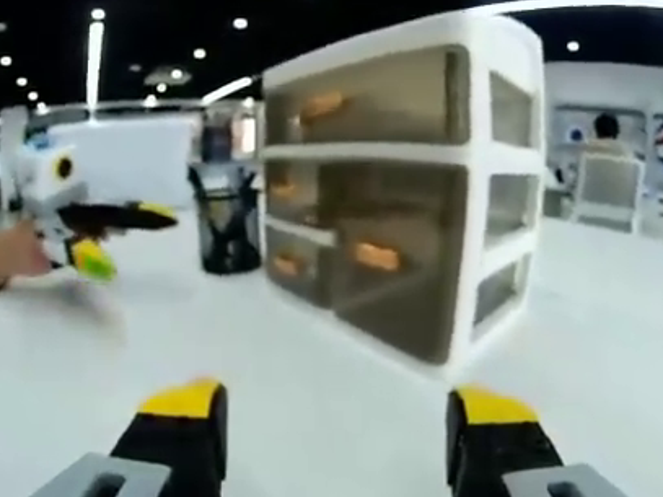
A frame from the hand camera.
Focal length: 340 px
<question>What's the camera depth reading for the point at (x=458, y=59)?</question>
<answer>Roughly 163mm.</answer>
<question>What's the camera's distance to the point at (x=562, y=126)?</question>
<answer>Roughly 4025mm.</answer>
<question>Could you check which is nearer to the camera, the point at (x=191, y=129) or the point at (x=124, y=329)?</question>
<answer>The point at (x=124, y=329).</answer>
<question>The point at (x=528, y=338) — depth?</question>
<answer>Roughly 251mm.</answer>
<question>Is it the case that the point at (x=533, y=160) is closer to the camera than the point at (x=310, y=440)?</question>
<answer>Nope.</answer>
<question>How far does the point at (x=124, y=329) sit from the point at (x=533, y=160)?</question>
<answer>Roughly 377mm.</answer>
